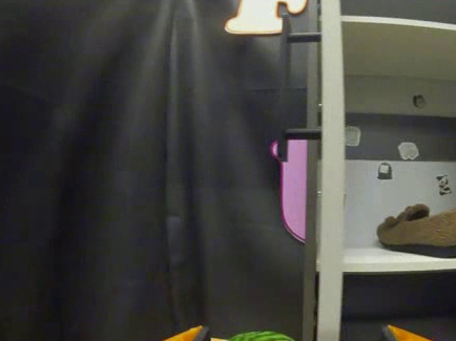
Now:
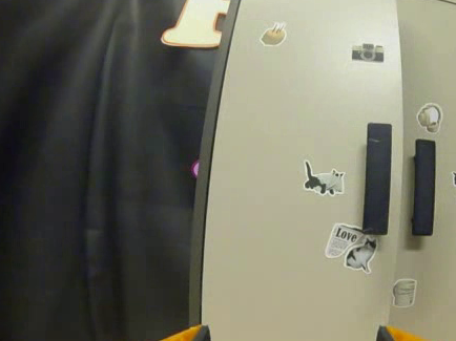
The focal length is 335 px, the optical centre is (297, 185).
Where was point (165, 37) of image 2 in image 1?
[228, 26]
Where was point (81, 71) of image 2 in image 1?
[148, 62]
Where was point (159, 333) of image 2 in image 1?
[243, 318]
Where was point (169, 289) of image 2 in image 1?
[254, 274]
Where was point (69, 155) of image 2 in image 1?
[146, 143]
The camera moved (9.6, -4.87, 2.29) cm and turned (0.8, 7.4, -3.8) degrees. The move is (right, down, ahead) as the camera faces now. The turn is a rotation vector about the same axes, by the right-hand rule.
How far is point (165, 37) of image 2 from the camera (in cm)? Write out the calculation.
Same point in image 1: (228, 26)
Lens distortion: too large to triangulate
Depth by eye ≈ 79.6 cm
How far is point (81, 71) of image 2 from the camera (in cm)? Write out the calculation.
Same point in image 1: (148, 62)
Lens distortion: too large to triangulate
Depth by eye ≈ 66.6 cm
